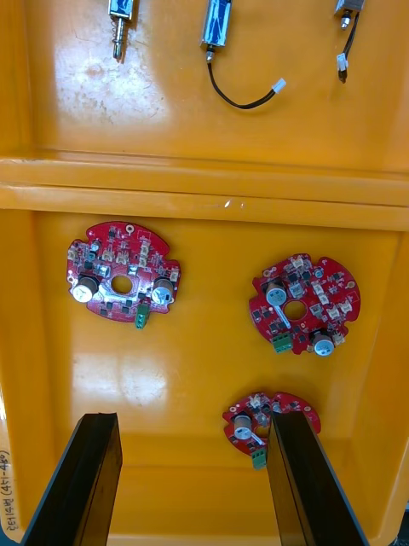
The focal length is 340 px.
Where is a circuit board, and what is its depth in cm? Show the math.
Position in the image: (91, 271)
Edges: (67, 255), (177, 288)
Apparent span = √((177 − 67)² + (288 − 255)²) = 115 px
Physical span ≈ 9.1 cm
Distance from the camera = focal length × physical span / apparent span = 340 × 9.1 / 115 = 26.9 cm
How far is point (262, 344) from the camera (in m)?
0.306
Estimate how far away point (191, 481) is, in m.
0.337
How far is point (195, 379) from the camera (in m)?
0.316
